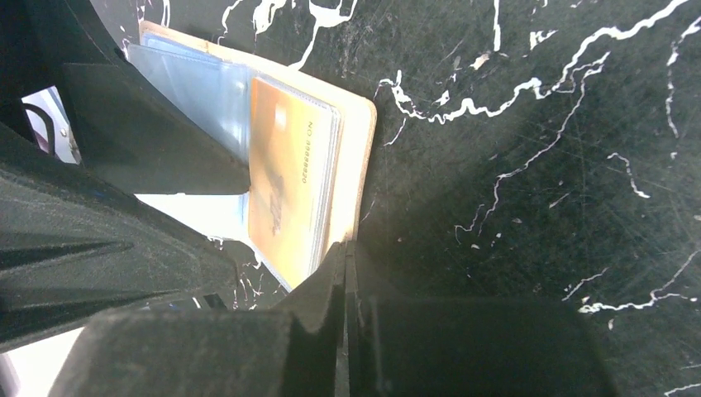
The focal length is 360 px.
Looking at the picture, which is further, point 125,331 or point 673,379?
point 673,379

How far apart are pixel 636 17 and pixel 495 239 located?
0.065 meters

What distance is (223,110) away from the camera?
178mm

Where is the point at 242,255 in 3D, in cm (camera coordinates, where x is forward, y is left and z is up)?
(21.8, 6.6, -3.2)

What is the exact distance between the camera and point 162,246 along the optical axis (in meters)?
0.107

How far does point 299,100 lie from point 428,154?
0.192 feet

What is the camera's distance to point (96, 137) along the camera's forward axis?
15.9 cm

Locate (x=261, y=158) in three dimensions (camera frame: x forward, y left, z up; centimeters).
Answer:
(17.0, 4.2, 2.1)

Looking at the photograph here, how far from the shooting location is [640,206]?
0.086 meters

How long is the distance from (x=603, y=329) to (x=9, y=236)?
16.4 cm

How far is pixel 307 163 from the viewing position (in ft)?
0.486

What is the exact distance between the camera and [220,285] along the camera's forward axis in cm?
12.1

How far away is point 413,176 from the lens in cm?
12.5

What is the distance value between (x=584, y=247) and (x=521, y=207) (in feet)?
0.063

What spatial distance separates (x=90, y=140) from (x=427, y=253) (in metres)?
0.155

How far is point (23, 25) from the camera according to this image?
0.433ft

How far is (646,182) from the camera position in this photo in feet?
0.277

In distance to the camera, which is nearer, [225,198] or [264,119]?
[264,119]

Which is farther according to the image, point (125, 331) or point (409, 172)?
point (409, 172)

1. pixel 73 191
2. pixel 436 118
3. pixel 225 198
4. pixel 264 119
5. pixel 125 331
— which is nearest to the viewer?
pixel 125 331

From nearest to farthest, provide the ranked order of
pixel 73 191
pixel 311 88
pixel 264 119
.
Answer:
1. pixel 73 191
2. pixel 311 88
3. pixel 264 119

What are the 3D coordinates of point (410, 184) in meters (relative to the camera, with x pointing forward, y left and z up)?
(0.127, -0.021, 0.006)

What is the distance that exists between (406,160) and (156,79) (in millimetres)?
158
